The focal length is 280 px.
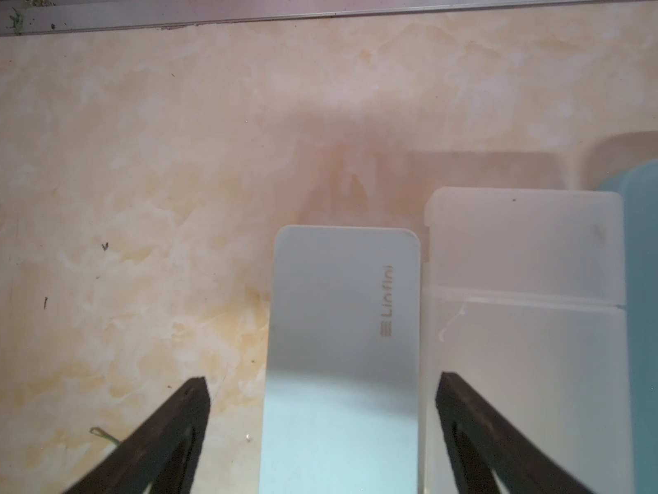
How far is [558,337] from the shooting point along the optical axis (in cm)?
12.8

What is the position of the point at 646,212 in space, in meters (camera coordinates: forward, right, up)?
(0.122, 0.134, 0.014)

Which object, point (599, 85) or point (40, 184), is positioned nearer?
point (599, 85)

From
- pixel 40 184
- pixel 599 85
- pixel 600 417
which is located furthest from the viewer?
pixel 40 184

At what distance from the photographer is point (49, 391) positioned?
15.0 cm

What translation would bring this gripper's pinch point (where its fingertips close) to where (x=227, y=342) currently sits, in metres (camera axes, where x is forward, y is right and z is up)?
(0.047, -0.050, 0.003)

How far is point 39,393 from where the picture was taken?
0.15m

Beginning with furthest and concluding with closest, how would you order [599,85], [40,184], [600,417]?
[40,184] → [599,85] → [600,417]

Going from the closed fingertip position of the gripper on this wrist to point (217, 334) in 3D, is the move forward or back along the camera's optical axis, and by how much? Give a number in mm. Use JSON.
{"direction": "forward", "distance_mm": 48}

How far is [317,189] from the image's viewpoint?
15.0 cm

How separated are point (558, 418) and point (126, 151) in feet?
0.85

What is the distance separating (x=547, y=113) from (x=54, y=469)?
312 millimetres

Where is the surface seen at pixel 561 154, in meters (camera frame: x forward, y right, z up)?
(0.141, 0.115, 0.043)

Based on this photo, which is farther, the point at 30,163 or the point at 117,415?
the point at 30,163

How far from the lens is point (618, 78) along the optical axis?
5.65 inches

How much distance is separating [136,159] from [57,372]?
0.400ft

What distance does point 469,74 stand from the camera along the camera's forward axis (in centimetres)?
15.1

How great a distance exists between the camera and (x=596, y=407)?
124 millimetres

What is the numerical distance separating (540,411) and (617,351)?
0.135ft

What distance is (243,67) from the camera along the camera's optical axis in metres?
0.17

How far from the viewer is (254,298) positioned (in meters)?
0.14

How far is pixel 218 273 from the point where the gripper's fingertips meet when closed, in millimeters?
86

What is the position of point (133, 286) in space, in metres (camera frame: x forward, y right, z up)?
(0.153, -0.112, -0.021)

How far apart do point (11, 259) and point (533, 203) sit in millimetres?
298

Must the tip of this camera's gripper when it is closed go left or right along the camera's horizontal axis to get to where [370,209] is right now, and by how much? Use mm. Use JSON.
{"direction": "right", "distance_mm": 25}

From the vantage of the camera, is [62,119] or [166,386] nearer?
[166,386]

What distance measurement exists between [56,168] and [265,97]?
0.14 meters
